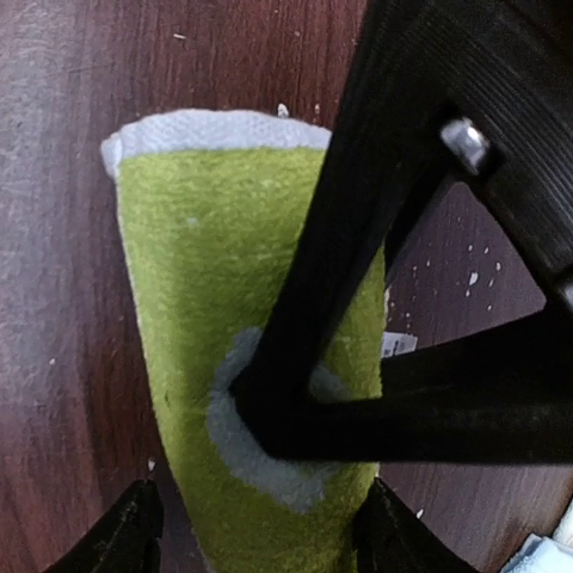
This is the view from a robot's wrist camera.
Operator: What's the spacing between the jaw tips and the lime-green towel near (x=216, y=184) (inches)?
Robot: 3.0 in.
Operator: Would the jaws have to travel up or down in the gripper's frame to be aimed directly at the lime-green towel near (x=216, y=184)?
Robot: Up.
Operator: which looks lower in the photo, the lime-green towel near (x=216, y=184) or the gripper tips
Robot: The gripper tips.
